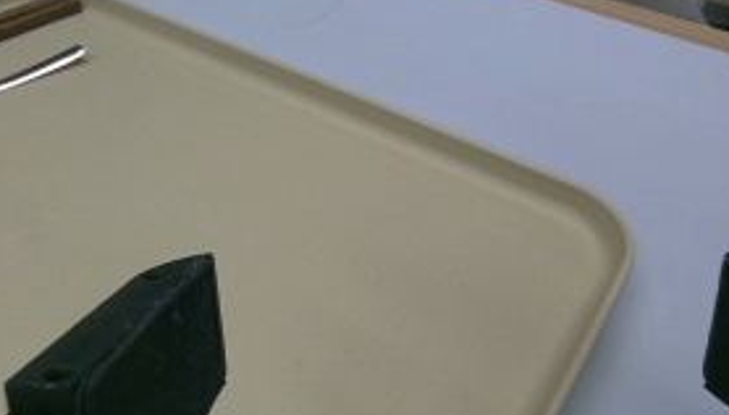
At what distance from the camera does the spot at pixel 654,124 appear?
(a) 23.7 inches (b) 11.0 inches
b
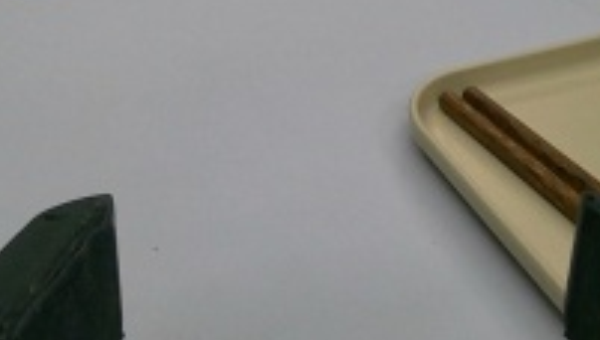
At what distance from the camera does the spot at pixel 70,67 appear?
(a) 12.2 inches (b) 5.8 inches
a
